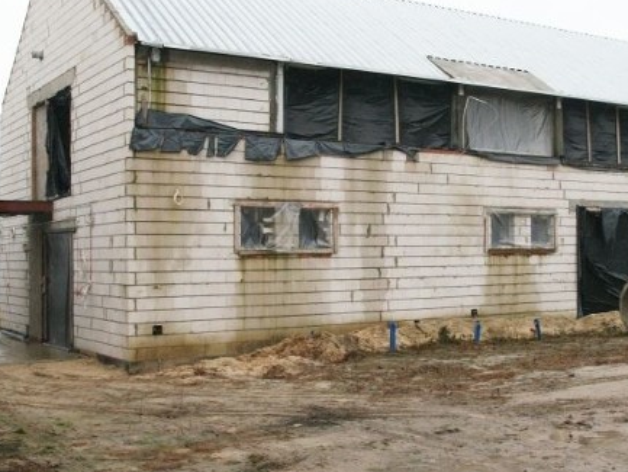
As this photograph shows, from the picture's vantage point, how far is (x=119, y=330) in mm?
13103

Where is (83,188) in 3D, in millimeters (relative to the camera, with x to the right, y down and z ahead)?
(-4186, -869, 14811)

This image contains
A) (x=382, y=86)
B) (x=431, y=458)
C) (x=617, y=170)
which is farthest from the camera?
(x=617, y=170)

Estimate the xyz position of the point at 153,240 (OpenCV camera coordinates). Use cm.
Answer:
(-258, 7, 1306)

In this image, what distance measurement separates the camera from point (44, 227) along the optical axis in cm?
1676

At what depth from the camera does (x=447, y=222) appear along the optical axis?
644 inches

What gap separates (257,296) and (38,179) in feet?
21.8

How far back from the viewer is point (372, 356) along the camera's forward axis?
14475mm

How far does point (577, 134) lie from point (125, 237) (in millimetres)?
10851

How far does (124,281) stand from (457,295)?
688 cm

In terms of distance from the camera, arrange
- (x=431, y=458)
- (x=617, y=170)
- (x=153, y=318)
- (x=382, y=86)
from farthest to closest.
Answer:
(x=617, y=170) > (x=382, y=86) > (x=153, y=318) > (x=431, y=458)

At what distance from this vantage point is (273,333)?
1422 cm

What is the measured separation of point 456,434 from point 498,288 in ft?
29.5

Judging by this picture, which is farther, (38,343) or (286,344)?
(38,343)

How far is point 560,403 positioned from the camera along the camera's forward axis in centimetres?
1018

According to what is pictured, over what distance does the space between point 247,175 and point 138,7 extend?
3.47 m

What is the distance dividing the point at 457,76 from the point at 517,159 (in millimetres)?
2286

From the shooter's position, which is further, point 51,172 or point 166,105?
point 51,172

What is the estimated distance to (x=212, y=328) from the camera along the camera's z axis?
44.6 ft

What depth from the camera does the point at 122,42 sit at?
1323 centimetres

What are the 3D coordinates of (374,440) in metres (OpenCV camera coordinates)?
(0.61, 2.06, 8.17)

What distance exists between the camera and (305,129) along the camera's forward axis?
49.0ft
